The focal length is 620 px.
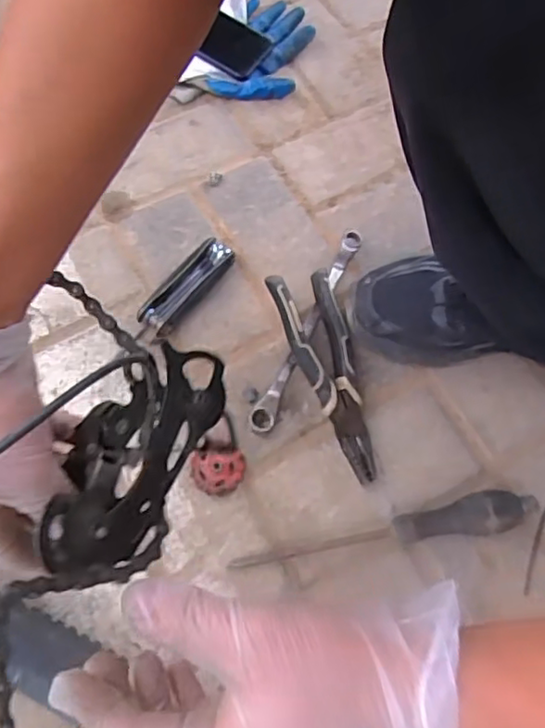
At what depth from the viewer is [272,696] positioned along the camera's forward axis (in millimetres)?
268

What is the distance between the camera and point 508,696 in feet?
0.901

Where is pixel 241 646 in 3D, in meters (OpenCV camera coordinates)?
(-0.014, 0.109, 0.275)

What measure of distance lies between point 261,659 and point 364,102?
0.625 meters

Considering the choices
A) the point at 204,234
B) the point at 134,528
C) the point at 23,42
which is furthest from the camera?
the point at 204,234

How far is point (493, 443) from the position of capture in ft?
1.998

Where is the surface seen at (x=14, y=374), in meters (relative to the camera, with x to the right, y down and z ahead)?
(-0.121, 0.004, 0.284)

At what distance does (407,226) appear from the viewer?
2.216ft

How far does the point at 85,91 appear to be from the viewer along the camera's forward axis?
242 mm

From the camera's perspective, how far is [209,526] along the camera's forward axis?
0.567 meters

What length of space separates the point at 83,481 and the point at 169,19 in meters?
0.237

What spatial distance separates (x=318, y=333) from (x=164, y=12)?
0.410m

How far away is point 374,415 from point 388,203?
0.771ft

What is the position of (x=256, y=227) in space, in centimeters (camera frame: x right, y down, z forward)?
(-1.7, -14.6, 64.7)

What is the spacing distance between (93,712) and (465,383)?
1.458 feet

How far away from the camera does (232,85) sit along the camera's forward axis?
684mm

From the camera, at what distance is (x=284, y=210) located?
660 mm

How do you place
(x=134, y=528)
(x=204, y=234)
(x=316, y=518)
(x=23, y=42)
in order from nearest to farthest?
(x=23, y=42), (x=134, y=528), (x=316, y=518), (x=204, y=234)

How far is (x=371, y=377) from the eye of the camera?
2.016 feet

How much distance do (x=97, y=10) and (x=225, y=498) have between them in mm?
432

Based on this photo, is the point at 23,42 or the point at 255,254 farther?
the point at 255,254

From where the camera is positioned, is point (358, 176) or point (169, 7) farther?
point (358, 176)

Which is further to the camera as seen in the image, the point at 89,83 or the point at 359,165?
the point at 359,165
